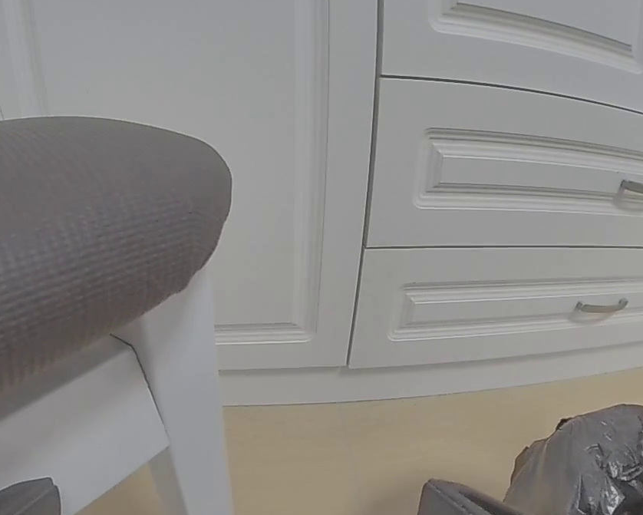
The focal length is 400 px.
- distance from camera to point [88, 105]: 0.334m
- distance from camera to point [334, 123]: 0.390m
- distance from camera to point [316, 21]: 0.343m
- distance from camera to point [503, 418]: 0.574m
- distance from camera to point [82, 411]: 0.086m
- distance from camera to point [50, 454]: 0.078m
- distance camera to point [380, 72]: 0.375m
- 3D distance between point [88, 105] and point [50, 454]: 0.362m
